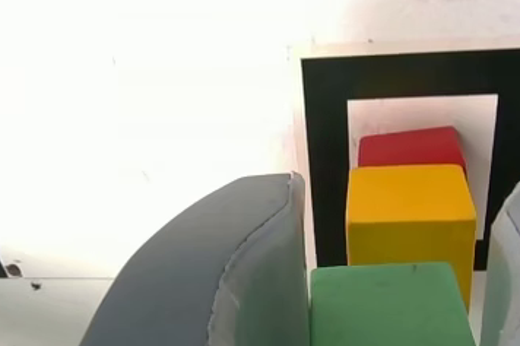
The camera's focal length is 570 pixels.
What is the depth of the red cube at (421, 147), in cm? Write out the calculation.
True size ≈ 4.2 cm
Opposite edges: (358, 146), (462, 149)
Apparent size = √((462 - 358)² + (149 - 146)²) = 104 px
Distance from the camera = focal length × true size / apparent size = 570 × 4.2 / 104 = 23.0 cm
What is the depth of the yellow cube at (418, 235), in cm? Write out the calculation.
True size ≈ 4.0 cm
Opposite edges: (346, 235), (475, 235)
Apparent size = 475 - 346 = 129 px
Distance from the camera = focal length × true size / apparent size = 570 × 4.0 / 129 = 17.7 cm
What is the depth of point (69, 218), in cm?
28.5
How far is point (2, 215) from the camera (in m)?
0.288
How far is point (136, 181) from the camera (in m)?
0.269
